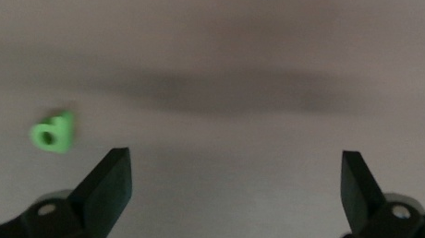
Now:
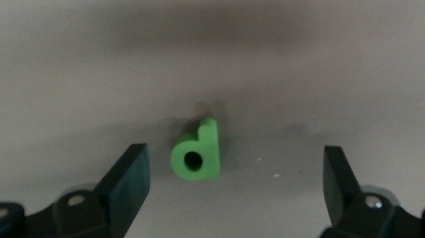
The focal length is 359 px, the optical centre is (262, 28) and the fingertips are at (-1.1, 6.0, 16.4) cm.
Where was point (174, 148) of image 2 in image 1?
[35, 127]
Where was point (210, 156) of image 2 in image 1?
[63, 136]
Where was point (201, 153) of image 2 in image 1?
[55, 134]
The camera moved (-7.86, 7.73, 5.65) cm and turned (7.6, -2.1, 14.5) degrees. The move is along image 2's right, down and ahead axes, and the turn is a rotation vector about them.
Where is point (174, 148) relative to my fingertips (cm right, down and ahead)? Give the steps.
In image 1: (35, 127)
Lens distortion: small
With the camera's turn undone = (35, 127) rotated by (-7.6, 2.1, -14.5) degrees = (80, 233)
Shift in x = 80 - 174 = -94 px
Pixels from centre = 80 - 262 = -182 px
Depth = (focal length · move right - pixels from centre · move ahead) / shift = (359 · (-7.86) - (-182) · 5.65) / (-94) = (-2821.74 - (-1028.3)) / (-94) = -1793.44 / (-94) = 19.1 cm
Right of the camera = (x - centre x) · depth / focal length = (174 - 262) · 19.1 / 359 = -4.7 cm
Down from the camera = (y - centre y) · depth / focal length = (148 - 28) · 19.1 / 359 = 6.4 cm
Offset = (right, down, depth) - fingertips = (-4.7, 6.4, 19.1) - (-1.1, 6.0, 16.4) = (-3.6, 0.4, 2.7) cm
Between the fingers? no
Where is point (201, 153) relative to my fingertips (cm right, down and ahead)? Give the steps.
In image 1: (55, 134)
Lens distortion: small
With the camera's turn undone = (55, 134) rotated by (-7.6, 2.1, -14.5) degrees = (101, 235)
Shift in x = 101 - 201 = -100 px
Pixels from centre = 101 - 262 = -161 px
Depth = (focal length · move right - pixels from centre · move ahead) / shift = (359 · (-7.86) - (-161) · 5.65) / (-100) = (-2821.74 - (-909.65)) / (-100) = -1912.09 / (-100) = 19.1 cm
Right of the camera = (x - centre x) · depth / focal length = (201 - 262) · 19.1 / 359 = -3.2 cm
Down from the camera = (y - centre y) · depth / focal length = (153 - 28) · 19.1 / 359 = 6.7 cm
Offset = (right, down, depth) - fingertips = (-3.2, 6.7, 19.1) - (-1.1, 6.0, 16.4) = (-2.1, 0.7, 2.7) cm
Between the fingers? no
